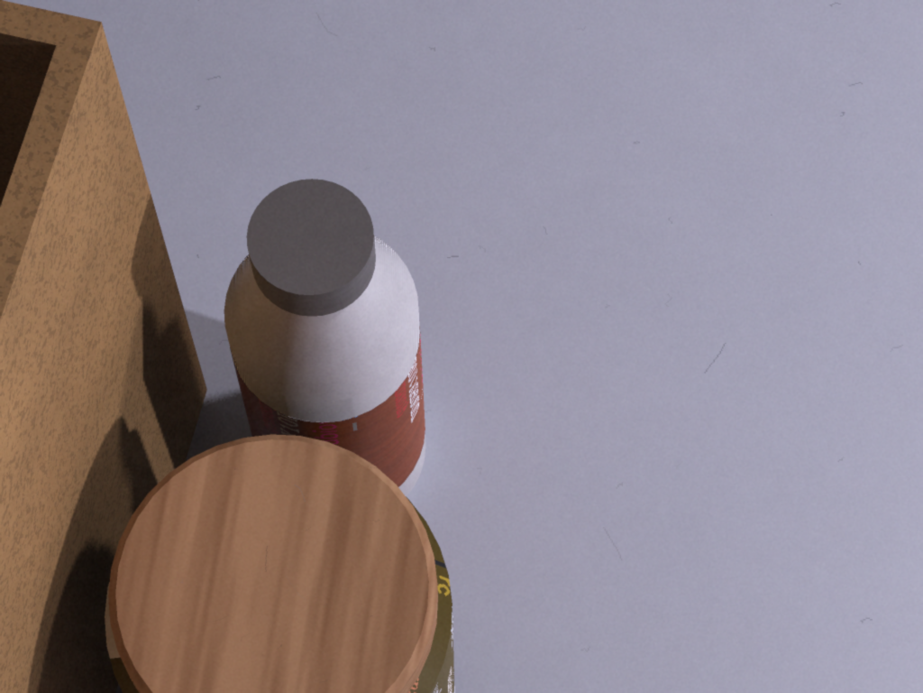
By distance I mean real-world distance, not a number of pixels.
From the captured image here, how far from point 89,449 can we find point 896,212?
276 mm

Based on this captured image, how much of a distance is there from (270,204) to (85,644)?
0.135m

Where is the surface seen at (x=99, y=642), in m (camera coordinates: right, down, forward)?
(-0.097, 0.079, 0.645)

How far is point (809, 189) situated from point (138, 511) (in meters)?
0.260

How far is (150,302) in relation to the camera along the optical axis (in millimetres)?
615

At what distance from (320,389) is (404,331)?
0.026 m

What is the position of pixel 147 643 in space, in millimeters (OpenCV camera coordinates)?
(-73, 69, 562)

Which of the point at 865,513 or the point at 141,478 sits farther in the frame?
the point at 865,513

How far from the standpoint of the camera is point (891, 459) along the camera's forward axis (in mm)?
705

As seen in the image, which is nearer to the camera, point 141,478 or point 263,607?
point 263,607

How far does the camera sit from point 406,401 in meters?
0.633

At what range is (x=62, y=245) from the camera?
0.519 m

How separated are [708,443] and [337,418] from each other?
0.460ft

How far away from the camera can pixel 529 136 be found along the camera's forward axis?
744 millimetres

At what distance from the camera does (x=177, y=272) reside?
0.728 m

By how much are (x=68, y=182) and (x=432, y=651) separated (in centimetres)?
14.8

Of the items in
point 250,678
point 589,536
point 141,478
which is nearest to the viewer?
point 250,678

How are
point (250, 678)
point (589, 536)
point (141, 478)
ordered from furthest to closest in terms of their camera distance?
point (589, 536), point (141, 478), point (250, 678)

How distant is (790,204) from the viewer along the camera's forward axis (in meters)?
0.735

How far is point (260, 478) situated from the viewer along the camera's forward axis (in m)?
0.577

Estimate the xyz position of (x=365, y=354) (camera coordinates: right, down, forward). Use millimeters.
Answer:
(-24, 2, 594)

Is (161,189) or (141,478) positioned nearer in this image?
(141,478)

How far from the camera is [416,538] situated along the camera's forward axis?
0.571 m
